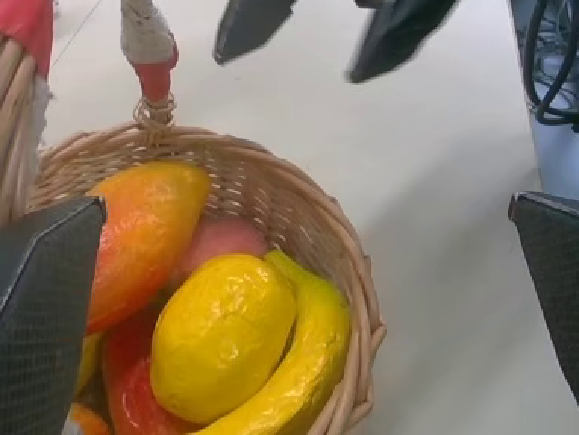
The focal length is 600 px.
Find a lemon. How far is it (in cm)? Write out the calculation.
Location: (226, 323)
Edges: (180, 417), (259, 260)
Apparent size = √((259 - 180)² + (417 - 260)²) = 176 px
Actual size ≈ 7.1 cm
Distance from the camera = focal length × actual size / apparent size = 600 × 7.1 / 176 = 24.2 cm
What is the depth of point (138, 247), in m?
0.27
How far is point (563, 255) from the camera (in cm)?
8.7
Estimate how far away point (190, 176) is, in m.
0.30
